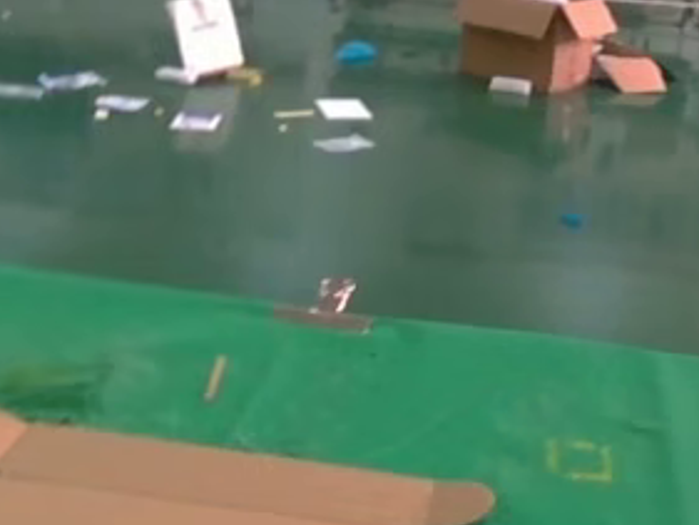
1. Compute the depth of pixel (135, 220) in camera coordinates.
Around 300 centimetres
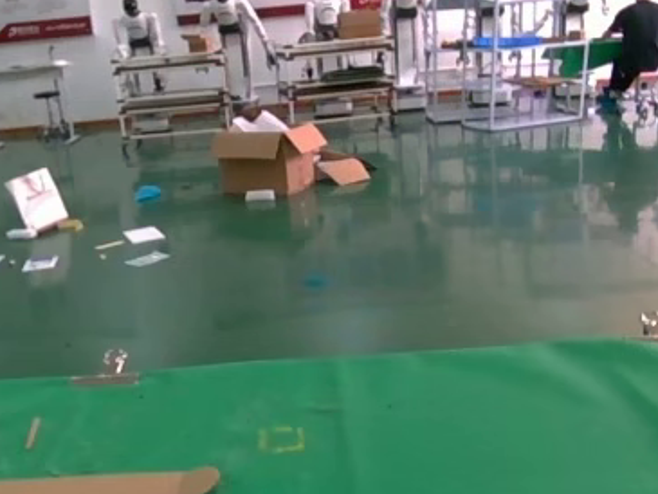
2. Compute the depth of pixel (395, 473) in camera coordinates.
Around 57 centimetres
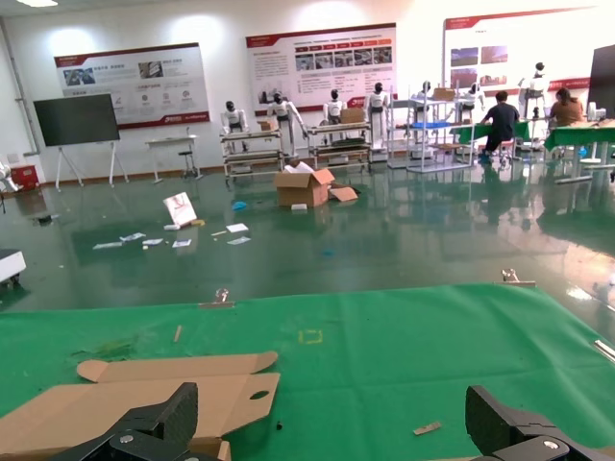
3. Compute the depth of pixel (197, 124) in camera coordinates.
Around 639 centimetres
